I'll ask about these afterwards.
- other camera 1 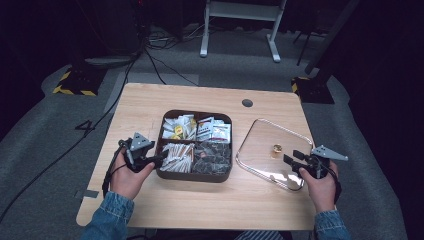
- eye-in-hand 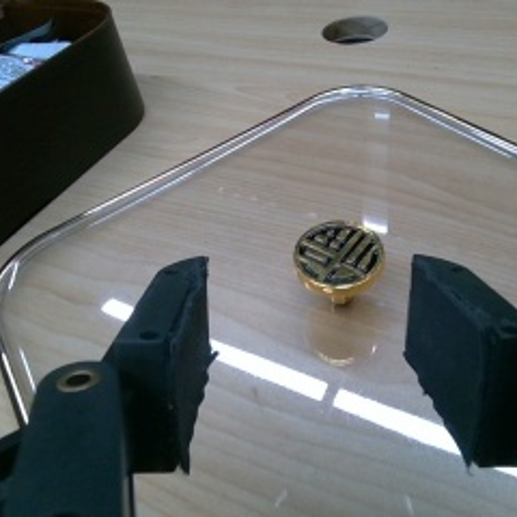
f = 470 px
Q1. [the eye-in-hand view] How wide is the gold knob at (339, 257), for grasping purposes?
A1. The gold knob at (339, 257) is roughly 3.2 cm across.

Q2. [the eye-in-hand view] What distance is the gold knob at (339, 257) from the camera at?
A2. Seen from the camera, the gold knob at (339, 257) lies at a depth of 16.8 cm.

